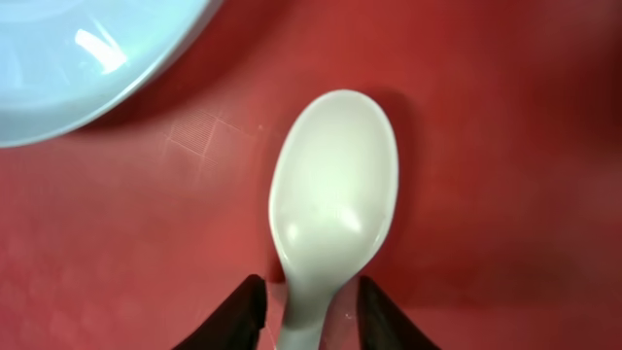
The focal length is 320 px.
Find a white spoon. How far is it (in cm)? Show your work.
Position in the image: (333, 191)
Edges: (269, 220), (391, 220)
Span in the image = 391 - 269 = 122 px
True span ≈ 3.3 cm
Distance from the camera = focal length * true span / span in the image = 320 * 3.3 / 122 = 8.7 cm
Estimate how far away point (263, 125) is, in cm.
9.4
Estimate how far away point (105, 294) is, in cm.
12.0
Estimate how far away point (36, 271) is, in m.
0.125
